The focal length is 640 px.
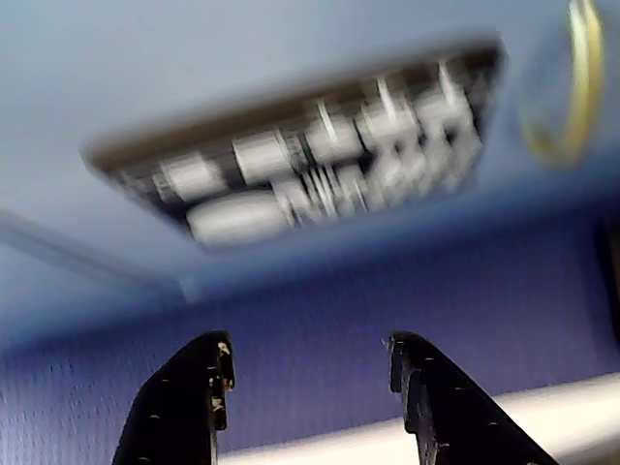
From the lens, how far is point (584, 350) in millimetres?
353

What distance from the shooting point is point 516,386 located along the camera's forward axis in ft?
1.158

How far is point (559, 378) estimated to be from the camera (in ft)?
1.153

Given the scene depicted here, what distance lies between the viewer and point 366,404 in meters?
0.359

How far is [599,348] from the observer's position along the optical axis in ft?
1.157

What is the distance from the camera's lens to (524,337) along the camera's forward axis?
1.174ft

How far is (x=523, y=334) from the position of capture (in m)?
0.358

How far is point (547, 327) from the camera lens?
14.08 inches

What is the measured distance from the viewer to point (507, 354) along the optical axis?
1.171 feet
